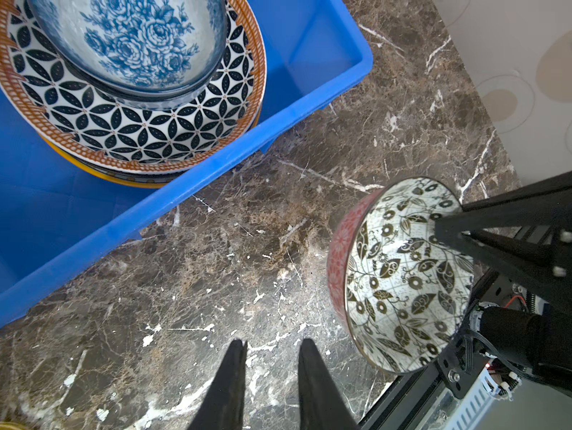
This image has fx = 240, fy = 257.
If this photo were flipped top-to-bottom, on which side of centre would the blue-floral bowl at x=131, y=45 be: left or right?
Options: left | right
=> left
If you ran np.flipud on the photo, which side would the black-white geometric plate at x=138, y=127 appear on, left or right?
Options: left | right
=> left
